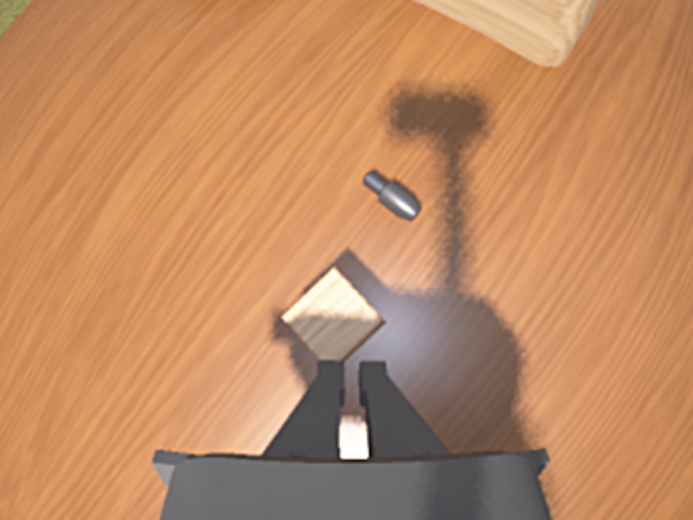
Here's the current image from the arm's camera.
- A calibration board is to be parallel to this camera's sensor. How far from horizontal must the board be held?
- Approx. 13 deg
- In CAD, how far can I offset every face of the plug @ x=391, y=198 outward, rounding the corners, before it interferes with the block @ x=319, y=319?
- Approx. 43 mm
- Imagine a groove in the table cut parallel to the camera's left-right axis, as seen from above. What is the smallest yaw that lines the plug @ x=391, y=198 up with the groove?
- Approx. 41 deg
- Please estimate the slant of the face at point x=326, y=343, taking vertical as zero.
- Approx. 90 deg
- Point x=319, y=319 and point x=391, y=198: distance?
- Approx. 74 mm
